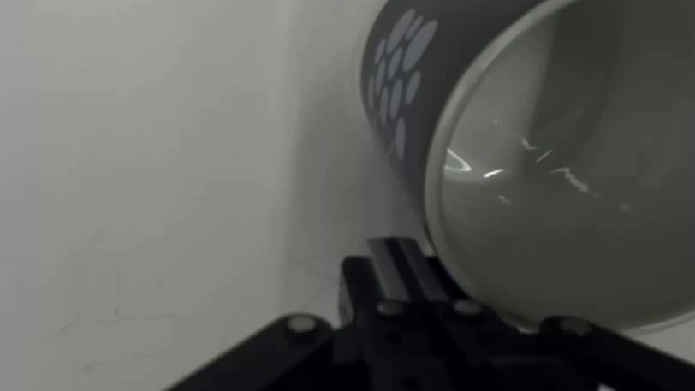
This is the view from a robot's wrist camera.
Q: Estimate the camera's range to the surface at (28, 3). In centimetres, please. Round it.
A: Approx. 20 centimetres
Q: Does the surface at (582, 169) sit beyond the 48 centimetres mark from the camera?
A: No
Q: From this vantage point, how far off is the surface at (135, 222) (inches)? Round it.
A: Approx. 9 inches
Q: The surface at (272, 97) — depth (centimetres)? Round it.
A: Approx. 22 centimetres
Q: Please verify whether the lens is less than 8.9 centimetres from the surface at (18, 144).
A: No
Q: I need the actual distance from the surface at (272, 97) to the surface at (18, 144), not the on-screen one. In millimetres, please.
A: Approx. 94 millimetres
